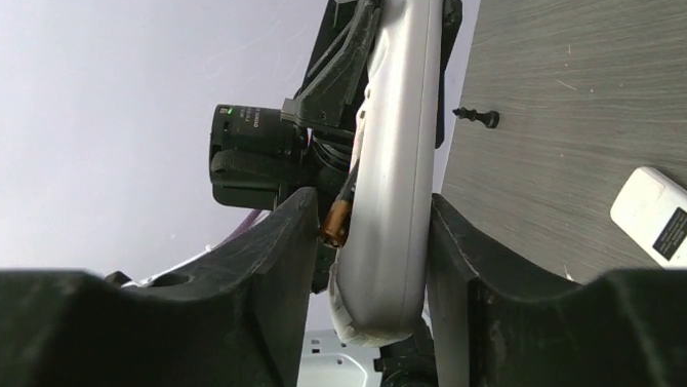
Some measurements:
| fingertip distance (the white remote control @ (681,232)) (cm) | 27.8 |
